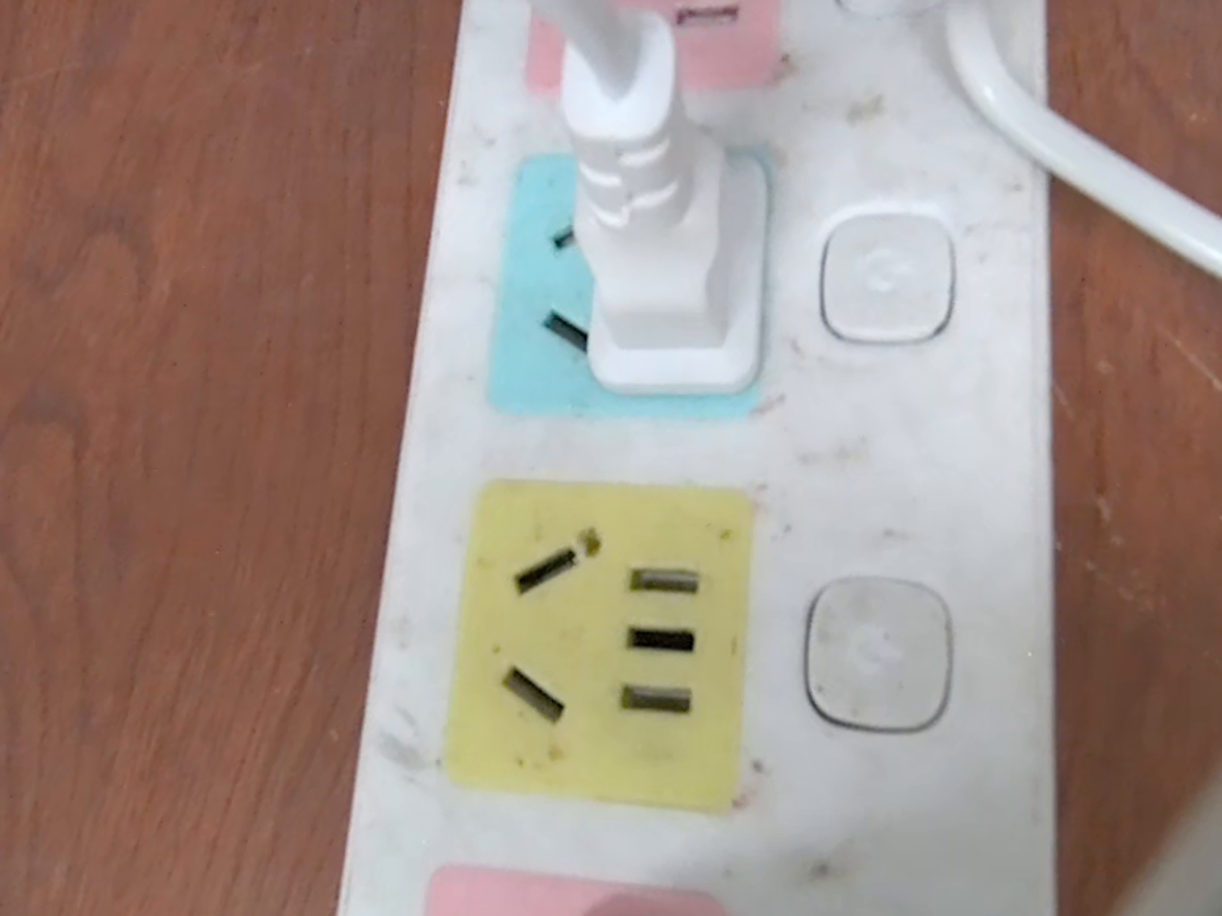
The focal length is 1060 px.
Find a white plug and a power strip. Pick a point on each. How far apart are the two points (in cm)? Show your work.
White plug: at (666, 197), depth: about 11.2 cm
Power strip: at (707, 691), depth: about 12.0 cm
Offset in the image plane: about 5.0 cm
Depth offset = 12.0 - 11.2 = 0.8 cm
Straight-line distance = sqrt(offset in the image plane^2 + depth offset^2) = sqrt(5.0^2 + 0.8^2) = 5.1 cm
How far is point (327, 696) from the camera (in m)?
0.157
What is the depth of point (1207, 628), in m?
0.135
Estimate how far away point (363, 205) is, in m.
0.177
